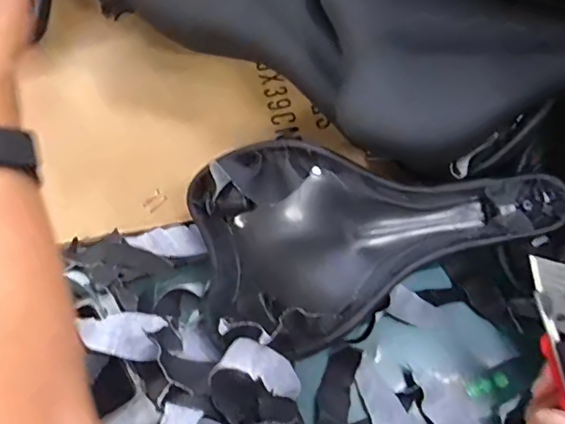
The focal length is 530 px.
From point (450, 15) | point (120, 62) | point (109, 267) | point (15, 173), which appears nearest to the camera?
point (15, 173)

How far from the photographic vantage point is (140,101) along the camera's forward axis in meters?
0.409

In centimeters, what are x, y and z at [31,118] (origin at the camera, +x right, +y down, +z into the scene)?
(-19.1, -7.1, 39.4)

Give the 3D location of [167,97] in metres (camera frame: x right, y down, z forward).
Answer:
(-0.091, -0.090, 0.413)

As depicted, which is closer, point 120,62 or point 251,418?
point 251,418

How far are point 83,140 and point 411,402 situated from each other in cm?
30.5

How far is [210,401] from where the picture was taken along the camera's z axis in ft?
1.097

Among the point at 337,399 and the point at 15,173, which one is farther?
the point at 337,399

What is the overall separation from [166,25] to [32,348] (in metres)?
0.252

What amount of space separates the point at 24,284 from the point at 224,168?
0.135 m

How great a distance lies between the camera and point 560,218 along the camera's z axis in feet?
1.100

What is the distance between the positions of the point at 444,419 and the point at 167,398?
0.183 m

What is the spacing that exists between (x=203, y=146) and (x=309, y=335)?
0.171m

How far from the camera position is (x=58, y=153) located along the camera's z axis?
15.56 inches

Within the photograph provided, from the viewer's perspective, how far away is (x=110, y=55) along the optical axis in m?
0.415

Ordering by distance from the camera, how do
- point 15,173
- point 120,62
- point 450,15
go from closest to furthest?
point 15,173 → point 450,15 → point 120,62

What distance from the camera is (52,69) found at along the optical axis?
15.94 inches

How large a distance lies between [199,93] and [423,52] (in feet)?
0.589

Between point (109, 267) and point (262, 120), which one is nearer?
point (109, 267)

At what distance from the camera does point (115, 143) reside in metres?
0.404

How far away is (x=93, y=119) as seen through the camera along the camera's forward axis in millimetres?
403

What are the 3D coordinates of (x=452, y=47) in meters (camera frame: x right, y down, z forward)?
(0.104, -0.101, 0.327)

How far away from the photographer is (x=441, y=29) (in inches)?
12.89
